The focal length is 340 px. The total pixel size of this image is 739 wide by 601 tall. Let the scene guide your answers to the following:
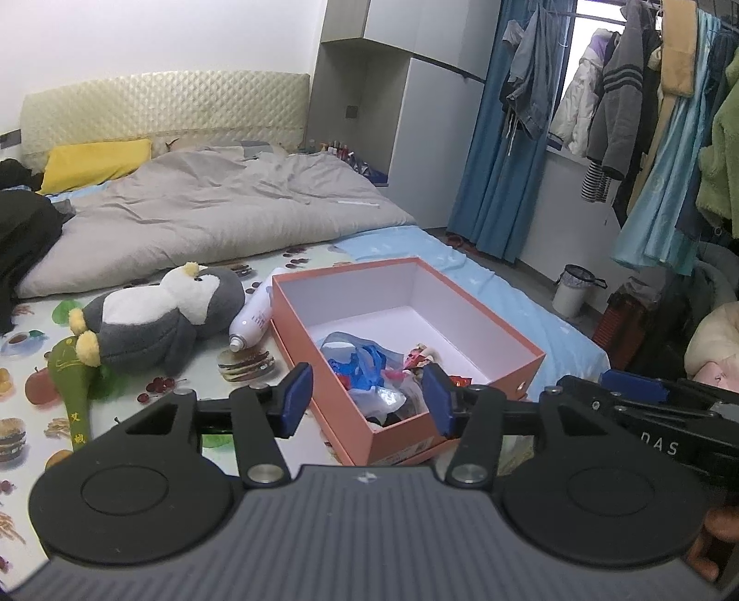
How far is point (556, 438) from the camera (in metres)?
0.066

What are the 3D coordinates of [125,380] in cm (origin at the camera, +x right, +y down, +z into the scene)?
(-39.1, 14.3, 44.1)

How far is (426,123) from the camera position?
2.065m

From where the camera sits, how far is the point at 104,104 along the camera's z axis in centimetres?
125.1

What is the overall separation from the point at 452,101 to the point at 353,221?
1628mm

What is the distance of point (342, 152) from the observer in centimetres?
218.3

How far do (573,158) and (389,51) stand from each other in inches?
54.72

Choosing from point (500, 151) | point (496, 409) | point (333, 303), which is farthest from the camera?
point (500, 151)

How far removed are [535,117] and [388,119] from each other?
102.0 cm

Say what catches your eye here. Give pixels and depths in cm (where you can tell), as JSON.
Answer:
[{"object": "green toy", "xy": [69, 384]}, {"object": "orange shoebox", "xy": [490, 319], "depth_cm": 55.8}, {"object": "white spray bottle", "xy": [252, 319], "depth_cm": 56.5}, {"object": "food-print mat", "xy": [28, 430]}, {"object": "crumpled blue plastic bag", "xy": [365, 365], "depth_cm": 45.6}, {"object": "plush penguin", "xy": [157, 319], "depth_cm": 45.6}]

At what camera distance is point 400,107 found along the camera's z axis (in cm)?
191.0

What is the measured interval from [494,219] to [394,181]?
0.823 metres

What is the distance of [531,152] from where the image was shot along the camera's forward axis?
206.6cm

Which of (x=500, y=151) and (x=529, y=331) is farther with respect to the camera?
(x=500, y=151)

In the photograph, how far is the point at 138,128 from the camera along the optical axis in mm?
1452

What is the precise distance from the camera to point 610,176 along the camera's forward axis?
898mm

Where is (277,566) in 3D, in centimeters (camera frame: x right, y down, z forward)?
(-1.3, 4.0, 3.7)

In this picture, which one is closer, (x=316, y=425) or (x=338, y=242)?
(x=316, y=425)
